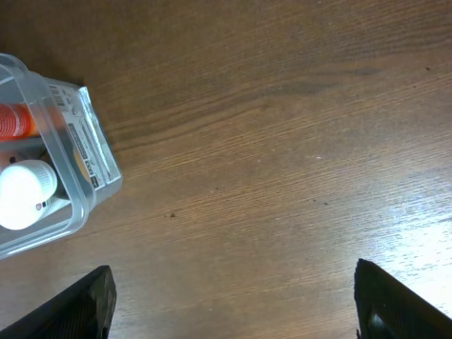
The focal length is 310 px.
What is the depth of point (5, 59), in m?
0.207
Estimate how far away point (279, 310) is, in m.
0.325
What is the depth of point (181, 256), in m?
0.326
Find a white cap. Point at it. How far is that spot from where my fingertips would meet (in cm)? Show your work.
Where the fingertips would meet: pixel (221, 282), depth: about 9.5 cm
White cap: pixel (29, 179), depth: about 20.3 cm
Ahead = object depth - fingertip depth = 20.3 - 9.5 = 10.8 cm
Right of the fingertips: about -12.7 cm
Down from the fingertips: about -2.8 cm
Total distance = sqrt(ahead^2 + right^2 + down^2) = sqrt(10.8^2 + (-12.7)^2 + (-2.8)^2) = 16.9 cm
